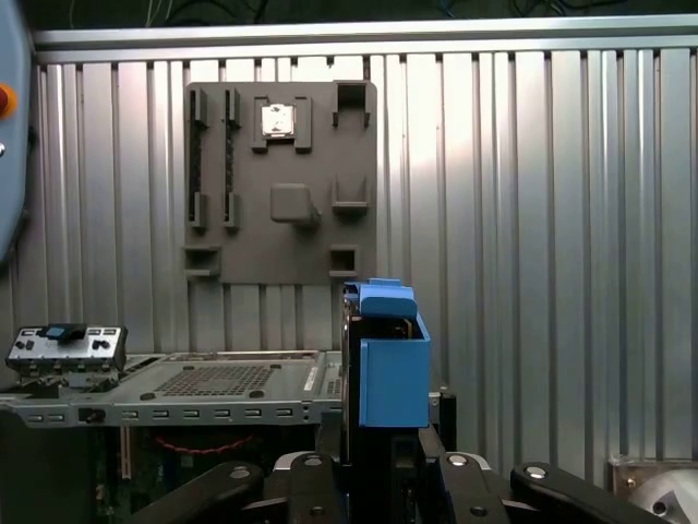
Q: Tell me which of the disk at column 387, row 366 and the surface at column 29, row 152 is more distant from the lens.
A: The surface at column 29, row 152.
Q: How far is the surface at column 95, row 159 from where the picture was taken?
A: Around 475 mm.
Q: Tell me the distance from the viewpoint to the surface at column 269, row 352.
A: Around 463 mm.
